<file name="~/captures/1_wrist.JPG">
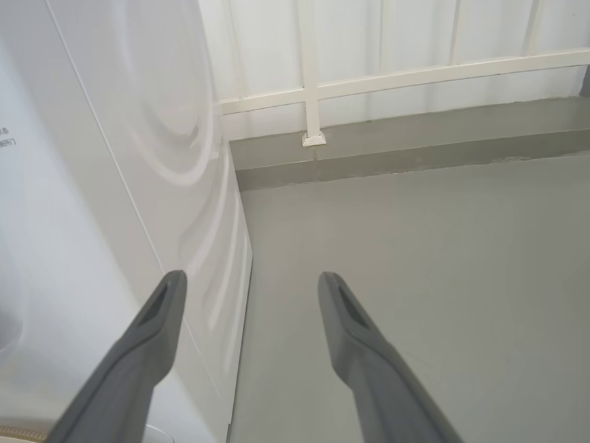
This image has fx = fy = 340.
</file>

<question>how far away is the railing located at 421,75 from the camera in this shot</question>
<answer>From the lens, the railing located at 421,75 is about 1051 millimeters away.</answer>
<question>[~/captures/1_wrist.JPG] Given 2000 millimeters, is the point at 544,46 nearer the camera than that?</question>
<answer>yes</answer>
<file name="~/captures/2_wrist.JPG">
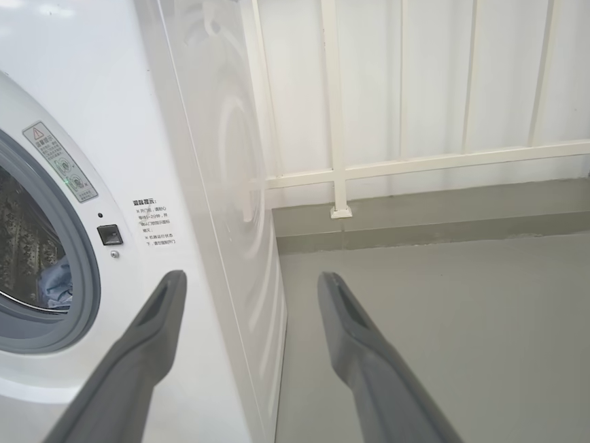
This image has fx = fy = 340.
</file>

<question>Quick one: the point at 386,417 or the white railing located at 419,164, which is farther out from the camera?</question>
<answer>Checking the white railing located at 419,164 against the point at 386,417, the farther from the camera turns out to be the white railing located at 419,164.</answer>
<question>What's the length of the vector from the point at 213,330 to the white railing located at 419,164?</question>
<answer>Straight-line distance, the point at 213,330 to the white railing located at 419,164: 1033 millimeters.</answer>
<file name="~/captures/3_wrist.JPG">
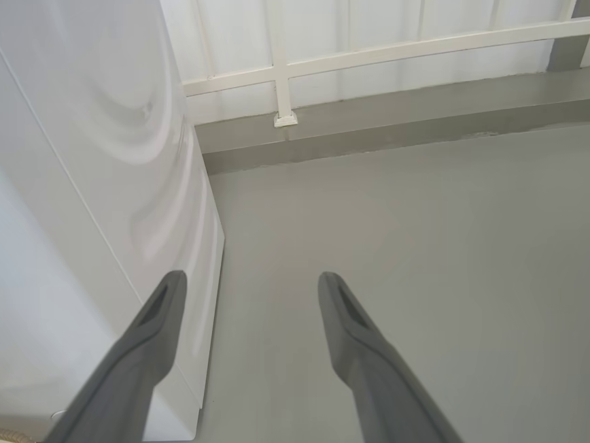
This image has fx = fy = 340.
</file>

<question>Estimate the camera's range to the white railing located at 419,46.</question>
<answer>The estimated depth of the white railing located at 419,46 from the camera is 1026 millimeters.</answer>
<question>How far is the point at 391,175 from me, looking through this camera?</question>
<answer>From the viewpoint of this photo, the point at 391,175 is 942 millimeters away.</answer>
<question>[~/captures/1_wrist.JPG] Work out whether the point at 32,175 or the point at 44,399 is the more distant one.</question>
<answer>From the camera's viewpoint, the farther of the point at 32,175 and the point at 44,399 is the point at 44,399.</answer>
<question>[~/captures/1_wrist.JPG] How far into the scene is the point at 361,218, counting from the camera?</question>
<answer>The point at 361,218 lies at roughly 903 millimeters from the camera.</answer>
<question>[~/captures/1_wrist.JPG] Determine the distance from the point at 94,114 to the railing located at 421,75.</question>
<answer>distance from the point at 94,114 to the railing located at 421,75 is roughly 1026 millimeters</answer>
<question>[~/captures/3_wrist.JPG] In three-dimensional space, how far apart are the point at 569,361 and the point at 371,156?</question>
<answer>The direct distance between the point at 569,361 and the point at 371,156 works out to 702 millimeters.</answer>
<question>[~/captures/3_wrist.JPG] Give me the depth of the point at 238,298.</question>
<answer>In camera coordinates, the point at 238,298 has a depth of 634 millimeters.</answer>
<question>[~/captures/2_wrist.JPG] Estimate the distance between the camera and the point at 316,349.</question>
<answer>Seen from the camera, the point at 316,349 lies at a depth of 774 millimeters.</answer>
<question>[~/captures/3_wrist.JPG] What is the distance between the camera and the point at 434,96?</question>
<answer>The distance between the lens and the point at 434,96 is 1121 millimeters.</answer>
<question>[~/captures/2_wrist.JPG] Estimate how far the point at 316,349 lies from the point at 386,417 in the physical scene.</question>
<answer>The direct distance between the point at 386,417 and the point at 316,349 works out to 756 millimeters.</answer>
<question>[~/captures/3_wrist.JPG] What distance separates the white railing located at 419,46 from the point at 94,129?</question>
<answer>The actual distance between the white railing located at 419,46 and the point at 94,129 is close to 996 millimeters.</answer>
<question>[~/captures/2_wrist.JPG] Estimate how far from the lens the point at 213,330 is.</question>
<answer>In camera coordinates, the point at 213,330 has a depth of 336 millimeters.</answer>
